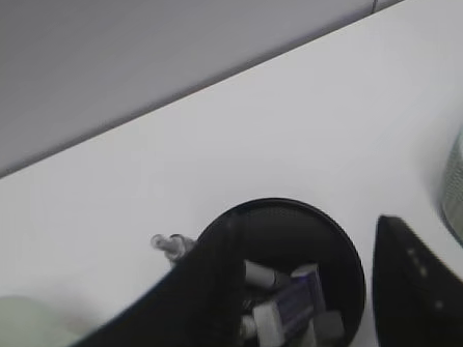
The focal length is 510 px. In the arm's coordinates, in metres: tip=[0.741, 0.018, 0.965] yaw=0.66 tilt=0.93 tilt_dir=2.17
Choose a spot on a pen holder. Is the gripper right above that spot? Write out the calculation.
Pen holder: at (276, 285)
Going straight down, the gripper lands at: (282, 332)
Error right in the image ≈ -0.003 m
Error up in the image ≈ 0.021 m
Image right, in the arm's axes = (cos(yaw), sin(yaw)) = (cos(0.66), sin(0.66)) = (0.790, 0.613)
Image up, in the arm's axes = (-sin(yaw), cos(yaw)) = (-0.613, 0.790)
Move = error right × image right + error up × image up = -0.003 × (0.790, 0.613) + 0.021 × (-0.613, 0.790) = (-0.015, 0.015) m
New position = tip + move = (0.741, 0.018) + (-0.015, 0.015) = (0.726, 0.033) m
Length of the move = √((-0.015)² + 0.015²) = 0.021 m
Lined up (within 0.02 m)? 0.021 ≥ 0.02, so no
